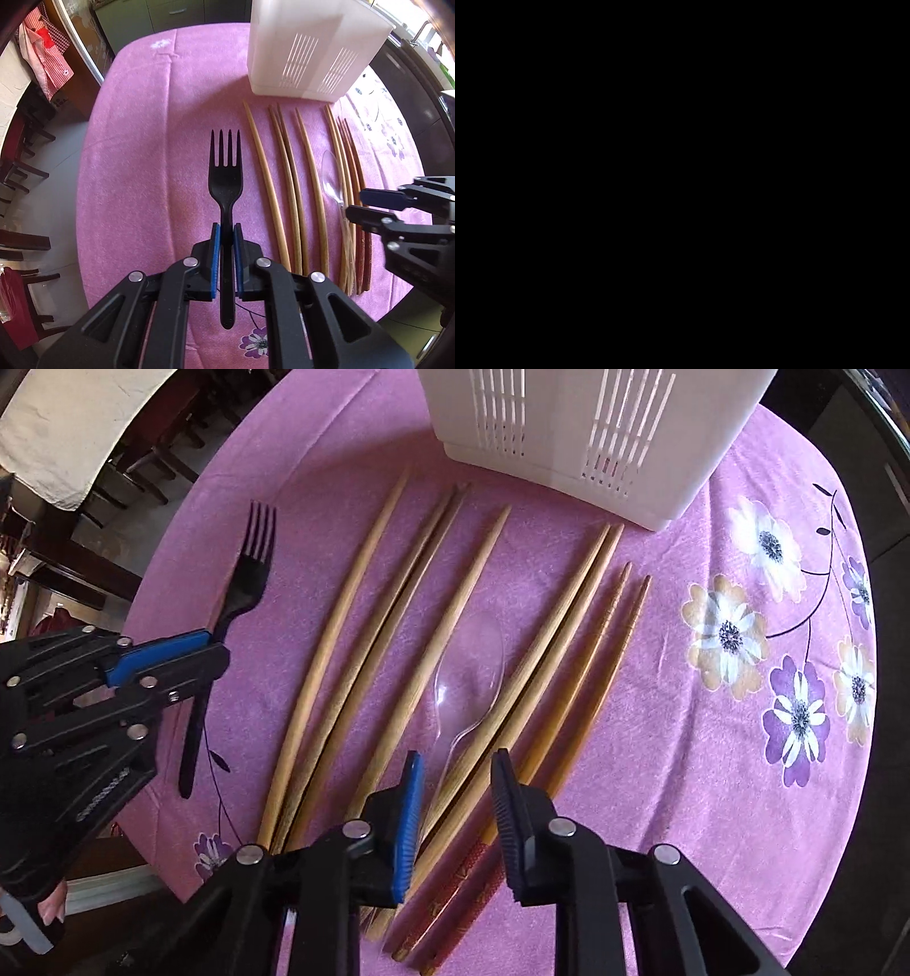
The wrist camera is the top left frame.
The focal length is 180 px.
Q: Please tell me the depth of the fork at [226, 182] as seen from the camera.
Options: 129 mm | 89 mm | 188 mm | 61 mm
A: 129 mm
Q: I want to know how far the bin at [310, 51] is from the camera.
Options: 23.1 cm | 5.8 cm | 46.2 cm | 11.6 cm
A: 11.6 cm
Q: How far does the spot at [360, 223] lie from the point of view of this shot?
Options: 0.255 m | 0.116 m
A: 0.116 m
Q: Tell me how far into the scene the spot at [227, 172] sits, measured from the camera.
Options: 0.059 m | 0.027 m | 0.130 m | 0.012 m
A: 0.130 m
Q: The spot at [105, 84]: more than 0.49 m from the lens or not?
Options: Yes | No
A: No
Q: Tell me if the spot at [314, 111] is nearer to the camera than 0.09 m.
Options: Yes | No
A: No
